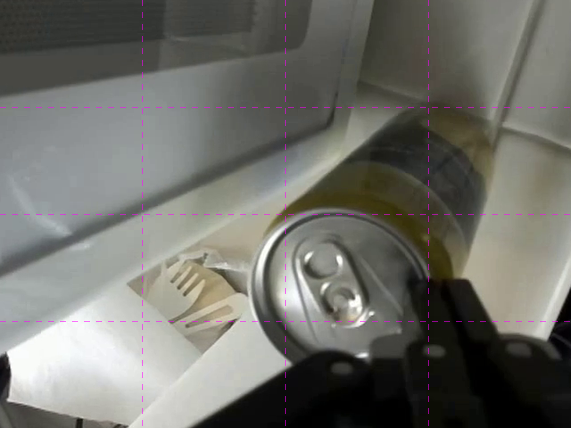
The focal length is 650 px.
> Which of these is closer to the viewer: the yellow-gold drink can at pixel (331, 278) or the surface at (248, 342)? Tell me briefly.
The yellow-gold drink can at pixel (331, 278) is in front.
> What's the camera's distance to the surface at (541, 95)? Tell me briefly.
Roughly 27.2cm from the viewpoint.
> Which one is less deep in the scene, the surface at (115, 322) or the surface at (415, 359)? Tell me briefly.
The nearer one is the surface at (415, 359).
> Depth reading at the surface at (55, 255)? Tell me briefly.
Roughly 14.7cm.
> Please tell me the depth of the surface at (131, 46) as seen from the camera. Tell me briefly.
Roughly 16.8cm.
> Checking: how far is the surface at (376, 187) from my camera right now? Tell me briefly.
Looks like 17.4cm.
